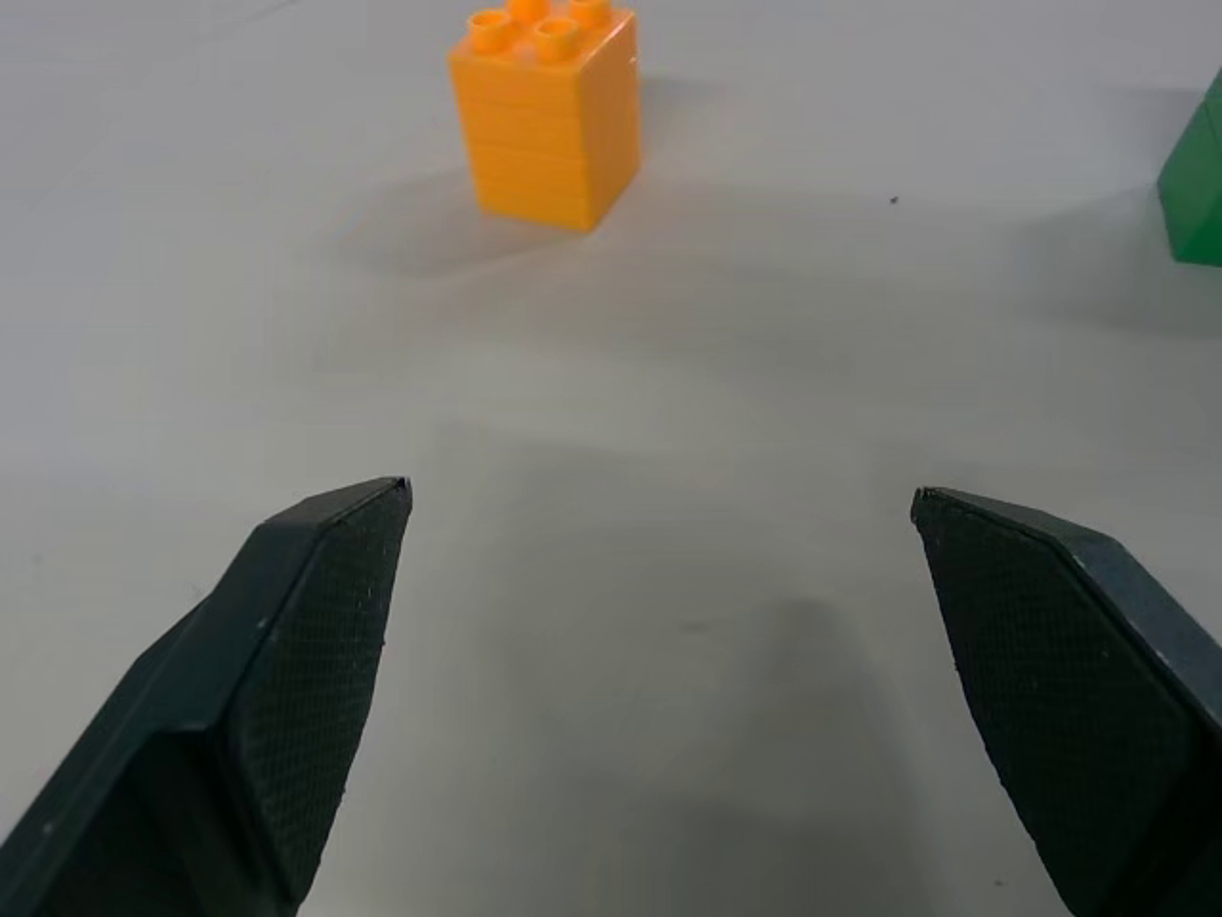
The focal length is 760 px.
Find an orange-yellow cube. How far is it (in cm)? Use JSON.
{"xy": [545, 111], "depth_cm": 16.4}
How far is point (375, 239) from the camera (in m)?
0.18
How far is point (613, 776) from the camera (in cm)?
9.5
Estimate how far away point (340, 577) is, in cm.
7.5
